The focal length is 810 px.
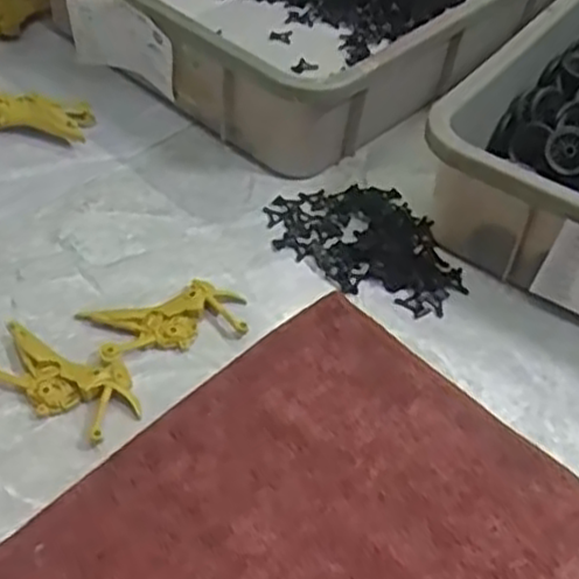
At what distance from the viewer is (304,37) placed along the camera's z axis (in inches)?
30.88

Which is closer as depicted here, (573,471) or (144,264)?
(573,471)

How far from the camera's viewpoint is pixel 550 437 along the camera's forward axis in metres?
0.494

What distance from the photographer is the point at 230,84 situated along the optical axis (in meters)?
0.603

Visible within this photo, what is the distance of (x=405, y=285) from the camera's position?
56.5 cm

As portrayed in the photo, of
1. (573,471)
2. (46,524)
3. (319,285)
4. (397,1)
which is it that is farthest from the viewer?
(397,1)

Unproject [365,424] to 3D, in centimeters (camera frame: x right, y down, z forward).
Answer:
(4.4, 7.8, 47.9)

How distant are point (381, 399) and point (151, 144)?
11.91 inches

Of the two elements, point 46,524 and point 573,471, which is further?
point 573,471

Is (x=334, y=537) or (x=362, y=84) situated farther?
(x=362, y=84)

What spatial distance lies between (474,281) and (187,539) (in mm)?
274

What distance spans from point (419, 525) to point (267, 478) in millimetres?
84

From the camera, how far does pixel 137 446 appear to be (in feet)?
1.497

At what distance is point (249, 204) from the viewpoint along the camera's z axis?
0.611m

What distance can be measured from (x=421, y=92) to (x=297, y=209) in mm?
162

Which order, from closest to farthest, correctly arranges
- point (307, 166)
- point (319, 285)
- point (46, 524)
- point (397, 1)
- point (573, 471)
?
point (46, 524), point (573, 471), point (319, 285), point (307, 166), point (397, 1)

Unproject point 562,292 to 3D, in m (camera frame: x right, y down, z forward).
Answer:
(0.178, 0.002, 0.542)

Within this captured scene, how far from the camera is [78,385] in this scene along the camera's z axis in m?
0.480

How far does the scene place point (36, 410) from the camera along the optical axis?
1.546 ft

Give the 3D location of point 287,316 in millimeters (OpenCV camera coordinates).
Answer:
(-1, 18, 535)

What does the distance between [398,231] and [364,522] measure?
9.12 inches

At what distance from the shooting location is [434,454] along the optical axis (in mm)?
468

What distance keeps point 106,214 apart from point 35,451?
0.203 m
